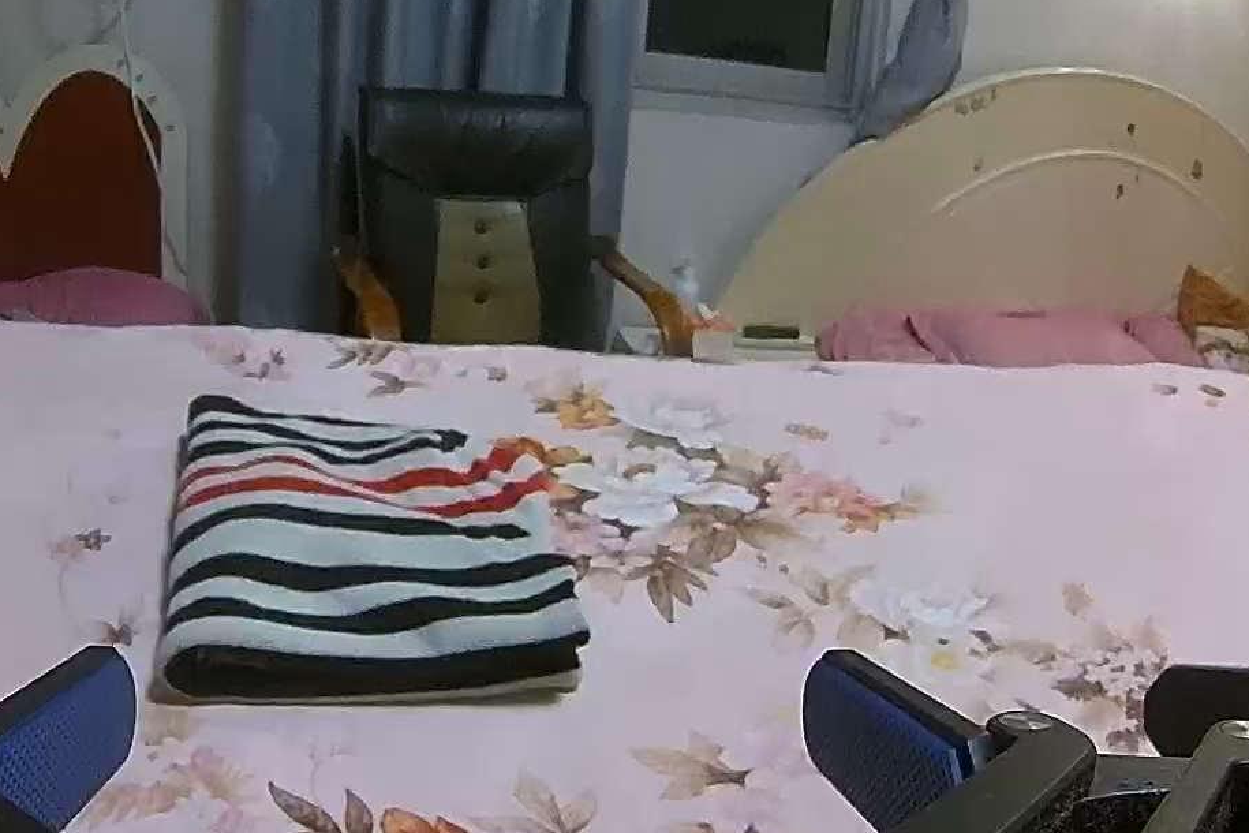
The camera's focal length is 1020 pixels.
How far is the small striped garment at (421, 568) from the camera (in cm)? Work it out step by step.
True size ≈ 22.9 cm
Opposite edges: (167, 545), (576, 582)
Size in the image = √((576 − 167)² + (582 − 545)²) = 411 px
Distance = focal length × true size / size in the image = 1020 × 22.9 / 411 = 56.8 cm
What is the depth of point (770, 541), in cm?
68.5
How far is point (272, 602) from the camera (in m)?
0.515
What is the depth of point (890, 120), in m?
2.088
